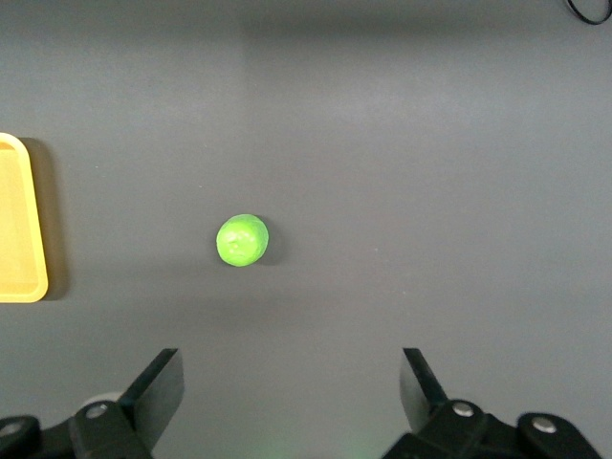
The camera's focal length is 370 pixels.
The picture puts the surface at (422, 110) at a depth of fifty-four centimetres.
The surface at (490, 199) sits fifty-seven centimetres from the camera.
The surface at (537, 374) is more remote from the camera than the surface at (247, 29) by ten centimetres.
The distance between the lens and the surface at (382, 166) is fifty-six centimetres.
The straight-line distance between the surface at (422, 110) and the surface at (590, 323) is forty-five centimetres.
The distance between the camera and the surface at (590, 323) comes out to sixty-one centimetres.
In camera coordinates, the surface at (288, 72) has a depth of fifty-four centimetres.
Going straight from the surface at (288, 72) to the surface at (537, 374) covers sixty-four centimetres.
